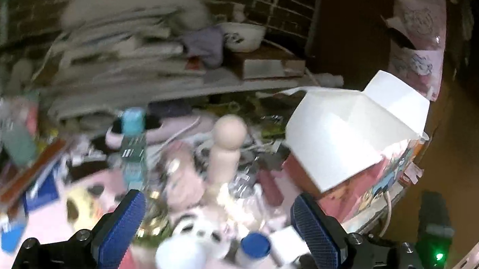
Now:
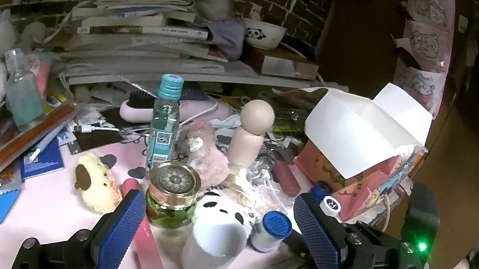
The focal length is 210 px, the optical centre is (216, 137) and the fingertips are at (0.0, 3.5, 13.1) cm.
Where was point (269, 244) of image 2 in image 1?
[247, 259]
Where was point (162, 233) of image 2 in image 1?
[142, 255]
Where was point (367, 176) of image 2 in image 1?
[353, 181]
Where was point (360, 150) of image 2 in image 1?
[340, 158]
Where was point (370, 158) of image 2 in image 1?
[350, 168]
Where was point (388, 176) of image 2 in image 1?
[378, 178]
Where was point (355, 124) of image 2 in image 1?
[335, 128]
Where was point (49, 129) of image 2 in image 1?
[44, 166]
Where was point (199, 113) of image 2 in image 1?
[180, 130]
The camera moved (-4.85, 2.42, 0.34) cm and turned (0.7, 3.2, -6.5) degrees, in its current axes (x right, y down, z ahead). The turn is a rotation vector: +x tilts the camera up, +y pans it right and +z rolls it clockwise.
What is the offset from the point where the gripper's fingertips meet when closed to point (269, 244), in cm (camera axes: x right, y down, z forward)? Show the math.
Same point in image 1: (247, 259)
Lens distortion: too large to triangulate
Depth ≈ 17.1 cm
Right of the camera ≈ 4.9 cm
Down from the camera ≈ 9.9 cm
Offset = (right, down, depth) − fingertips = (4.9, 9.9, 17.1) − (0.0, 3.5, 13.1) = (4.9, 6.4, 4.0) cm
Is that point where the fingertips would close? no
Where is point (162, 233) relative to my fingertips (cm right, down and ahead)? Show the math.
Same point in image 1: (142, 255)
Lens distortion: too large to triangulate
Depth ≈ 17.2 cm
Right of the camera ≈ -5.0 cm
Down from the camera ≈ 8.8 cm
Offset = (right, down, depth) − fingertips = (-5.0, 8.8, 17.2) − (0.0, 3.5, 13.1) = (-5.0, 5.3, 4.1) cm
Is that point where the fingertips would close? no
